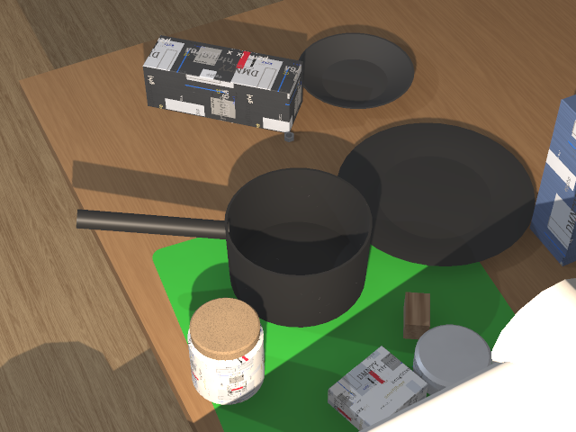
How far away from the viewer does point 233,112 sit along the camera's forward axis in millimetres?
1494

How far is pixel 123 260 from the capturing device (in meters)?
1.34

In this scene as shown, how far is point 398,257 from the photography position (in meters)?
1.33

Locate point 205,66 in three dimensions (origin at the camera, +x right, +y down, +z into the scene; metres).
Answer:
(-0.111, -0.202, 1.478)

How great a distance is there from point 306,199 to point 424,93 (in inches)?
12.02

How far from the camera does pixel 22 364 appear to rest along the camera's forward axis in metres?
2.03

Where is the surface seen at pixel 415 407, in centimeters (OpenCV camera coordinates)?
(9.5, 14.2, 81.5)

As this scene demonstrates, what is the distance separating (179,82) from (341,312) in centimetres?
41.2

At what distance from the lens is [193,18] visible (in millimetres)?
2731

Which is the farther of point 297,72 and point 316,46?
point 316,46

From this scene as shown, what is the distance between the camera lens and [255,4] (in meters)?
2.77

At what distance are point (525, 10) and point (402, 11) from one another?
7.39 inches

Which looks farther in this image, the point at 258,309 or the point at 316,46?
the point at 316,46

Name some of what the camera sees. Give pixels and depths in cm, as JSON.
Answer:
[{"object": "box", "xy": [376, 390], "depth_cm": 118.4}, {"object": "jar", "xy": [226, 351], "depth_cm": 113.3}]

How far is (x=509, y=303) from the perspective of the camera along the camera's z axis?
1299 mm

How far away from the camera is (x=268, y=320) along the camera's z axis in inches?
50.30

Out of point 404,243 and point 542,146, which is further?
point 542,146

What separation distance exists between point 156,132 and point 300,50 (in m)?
0.26
